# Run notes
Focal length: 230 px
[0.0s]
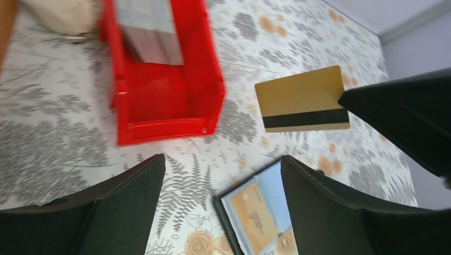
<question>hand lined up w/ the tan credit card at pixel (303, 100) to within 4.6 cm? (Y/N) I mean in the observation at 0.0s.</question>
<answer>N</answer>
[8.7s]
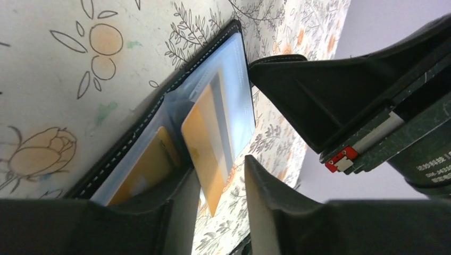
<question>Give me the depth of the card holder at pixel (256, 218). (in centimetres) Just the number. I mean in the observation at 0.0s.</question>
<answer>32.1</answer>
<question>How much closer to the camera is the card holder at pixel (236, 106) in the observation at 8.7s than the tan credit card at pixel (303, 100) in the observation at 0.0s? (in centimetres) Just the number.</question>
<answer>3.3</answer>
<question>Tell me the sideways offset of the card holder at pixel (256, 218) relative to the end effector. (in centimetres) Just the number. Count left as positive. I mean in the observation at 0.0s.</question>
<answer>-4.4</answer>
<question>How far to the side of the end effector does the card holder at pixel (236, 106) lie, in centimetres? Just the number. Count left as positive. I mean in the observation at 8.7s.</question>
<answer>-0.9</answer>
